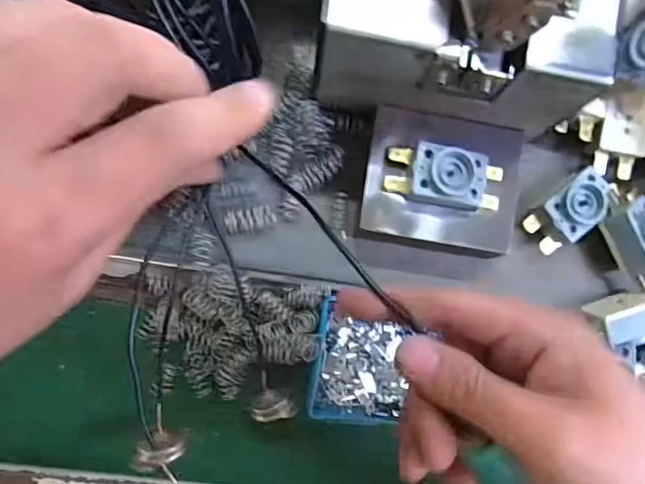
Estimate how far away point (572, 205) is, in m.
0.277
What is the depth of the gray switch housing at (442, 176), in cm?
25.9
